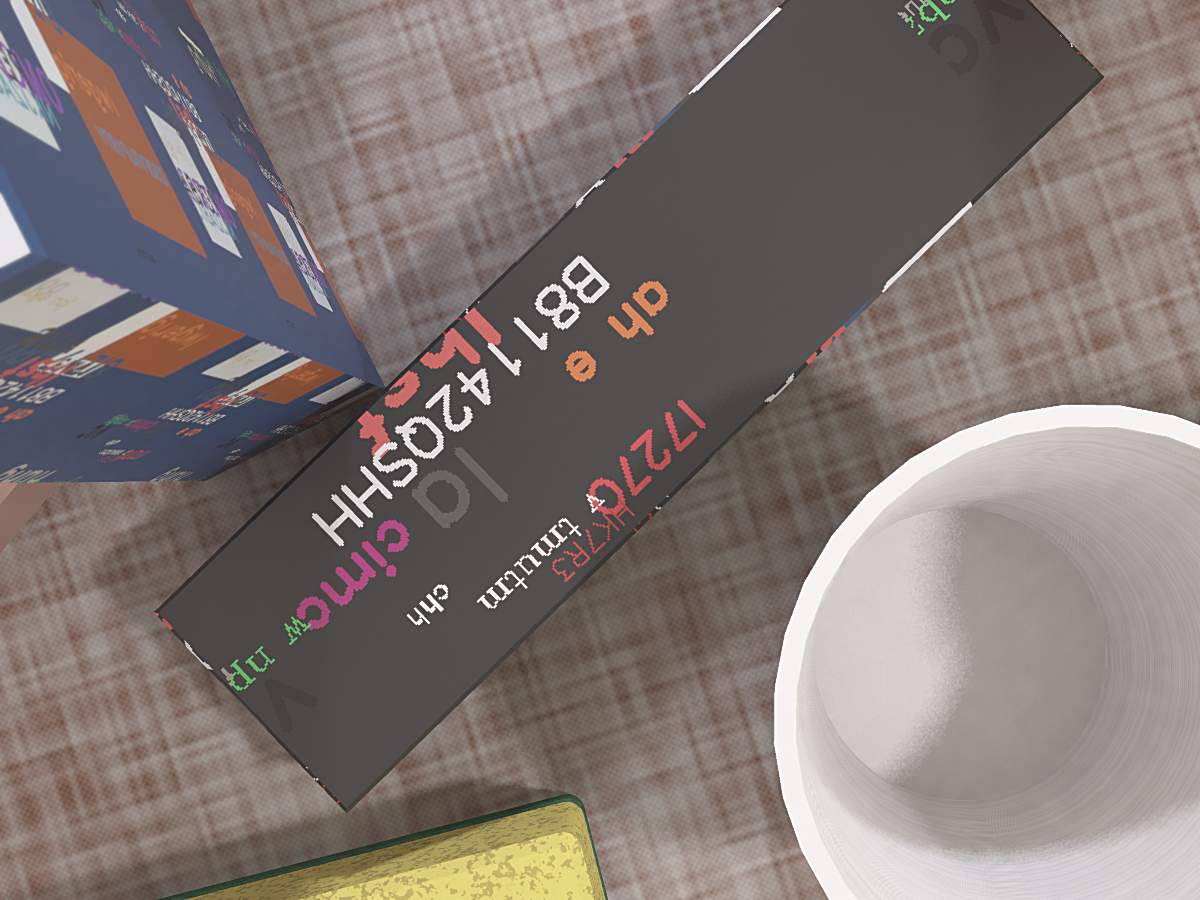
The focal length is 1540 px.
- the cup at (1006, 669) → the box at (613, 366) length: 9.8 cm
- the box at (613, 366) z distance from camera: 26.2 cm
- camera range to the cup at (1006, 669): 29.2 cm
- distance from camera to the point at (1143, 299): 29.7 cm
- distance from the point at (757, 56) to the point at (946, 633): 11.3 cm
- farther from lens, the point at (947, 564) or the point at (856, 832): the point at (947, 564)
